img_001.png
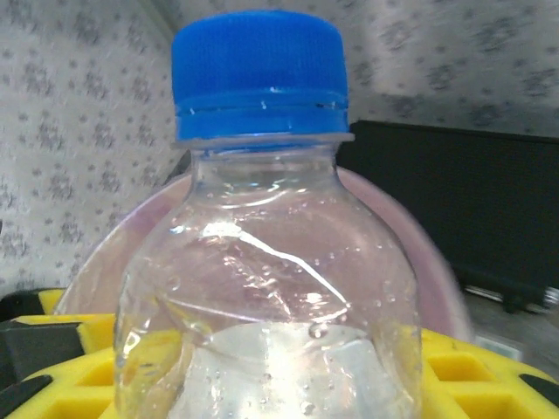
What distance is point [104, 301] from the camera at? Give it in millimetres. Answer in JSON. {"estimate_mm": 249}
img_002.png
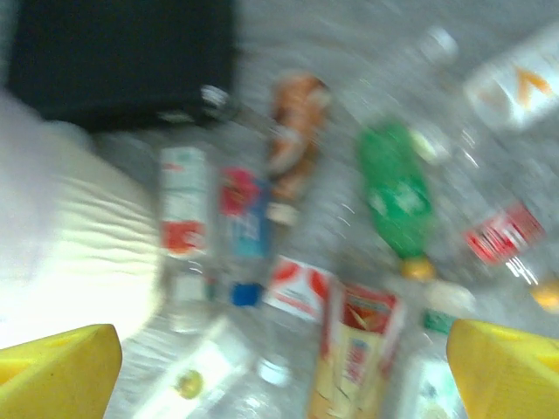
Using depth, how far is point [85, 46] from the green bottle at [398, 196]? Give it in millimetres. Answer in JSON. {"estimate_mm": 412}
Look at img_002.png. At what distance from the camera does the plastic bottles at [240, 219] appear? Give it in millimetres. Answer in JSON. {"estimate_mm": 358}
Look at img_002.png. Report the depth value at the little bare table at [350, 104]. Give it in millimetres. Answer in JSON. {"estimate_mm": 415}
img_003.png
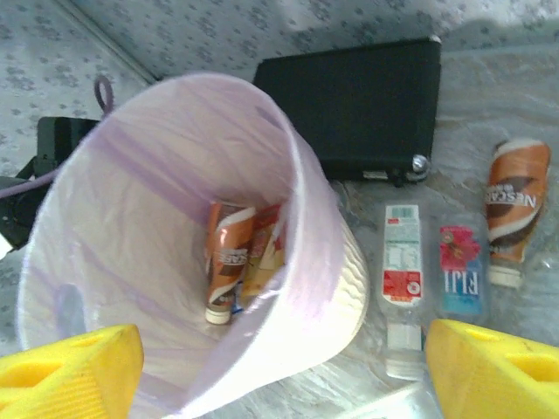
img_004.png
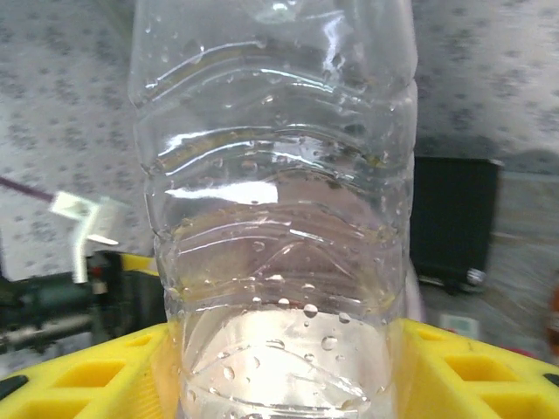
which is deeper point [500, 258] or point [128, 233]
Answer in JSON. {"estimate": "point [128, 233]"}
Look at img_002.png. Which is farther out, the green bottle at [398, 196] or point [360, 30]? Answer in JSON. {"estimate": "point [360, 30]"}
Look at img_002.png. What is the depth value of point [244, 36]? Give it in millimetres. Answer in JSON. {"estimate_mm": 457}
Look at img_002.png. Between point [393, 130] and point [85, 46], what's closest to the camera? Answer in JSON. {"estimate": "point [393, 130]"}
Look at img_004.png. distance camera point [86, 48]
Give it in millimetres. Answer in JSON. {"estimate_mm": 646}
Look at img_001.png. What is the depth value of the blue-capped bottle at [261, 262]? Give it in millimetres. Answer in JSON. {"estimate_mm": 70}
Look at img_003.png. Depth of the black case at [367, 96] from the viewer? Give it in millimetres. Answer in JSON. {"estimate_mm": 481}
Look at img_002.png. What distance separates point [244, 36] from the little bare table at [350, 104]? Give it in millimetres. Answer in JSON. {"estimate_mm": 177}
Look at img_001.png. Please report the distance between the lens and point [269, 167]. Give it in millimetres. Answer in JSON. {"estimate_mm": 75}
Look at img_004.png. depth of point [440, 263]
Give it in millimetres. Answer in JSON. {"estimate_mm": 460}
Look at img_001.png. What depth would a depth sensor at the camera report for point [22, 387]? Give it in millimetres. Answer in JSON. {"estimate_mm": 61}
